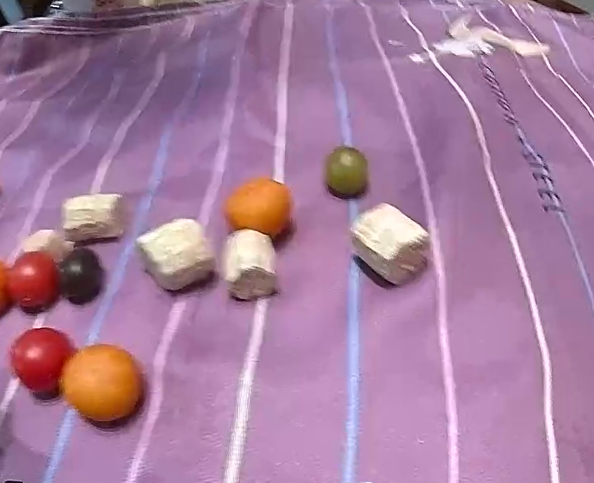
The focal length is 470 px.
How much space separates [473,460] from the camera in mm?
158

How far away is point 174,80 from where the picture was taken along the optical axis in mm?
404

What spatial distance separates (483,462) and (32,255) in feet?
0.808

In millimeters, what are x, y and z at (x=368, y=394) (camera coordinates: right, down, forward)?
(31, 60, 182)

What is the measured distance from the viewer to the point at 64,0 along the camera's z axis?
473 mm

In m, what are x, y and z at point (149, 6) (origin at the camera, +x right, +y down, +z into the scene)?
(-0.159, -0.304, 0.515)

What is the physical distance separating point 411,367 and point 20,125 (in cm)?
41.0

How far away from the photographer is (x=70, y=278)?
0.225 m

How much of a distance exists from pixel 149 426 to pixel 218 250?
0.100 meters

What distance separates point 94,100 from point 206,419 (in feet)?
1.140

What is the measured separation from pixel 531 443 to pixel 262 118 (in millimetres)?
261

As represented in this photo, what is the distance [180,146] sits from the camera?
1.040ft

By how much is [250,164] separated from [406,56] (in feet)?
0.647

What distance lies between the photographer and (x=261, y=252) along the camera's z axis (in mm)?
217

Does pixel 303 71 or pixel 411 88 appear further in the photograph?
pixel 303 71

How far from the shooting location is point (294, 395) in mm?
183

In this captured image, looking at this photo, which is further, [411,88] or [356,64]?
[356,64]

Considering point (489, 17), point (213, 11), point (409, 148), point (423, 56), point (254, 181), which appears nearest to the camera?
point (254, 181)

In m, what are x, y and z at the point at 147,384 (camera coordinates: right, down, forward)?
(-0.066, 0.062, 0.192)

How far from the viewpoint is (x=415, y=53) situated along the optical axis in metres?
0.389

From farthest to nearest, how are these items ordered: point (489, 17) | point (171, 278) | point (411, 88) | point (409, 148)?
point (489, 17) > point (411, 88) > point (409, 148) > point (171, 278)

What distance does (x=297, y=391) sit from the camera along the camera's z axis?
7.28 inches

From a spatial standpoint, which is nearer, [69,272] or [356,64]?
[69,272]
